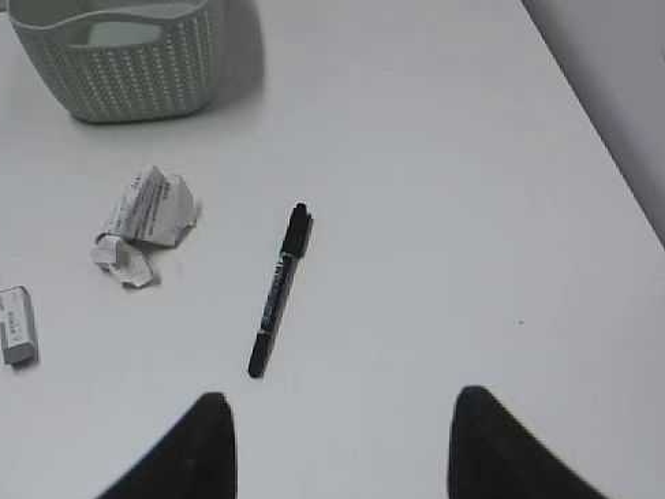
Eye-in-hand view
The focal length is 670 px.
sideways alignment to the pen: 1.1 inches left
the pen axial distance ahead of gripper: 12.2 inches
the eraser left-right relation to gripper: Left
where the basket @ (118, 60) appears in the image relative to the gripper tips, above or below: Above
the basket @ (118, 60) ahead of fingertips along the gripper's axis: 15.9 inches
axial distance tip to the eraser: 10.8 inches
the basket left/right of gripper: Left
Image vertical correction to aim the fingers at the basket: Up
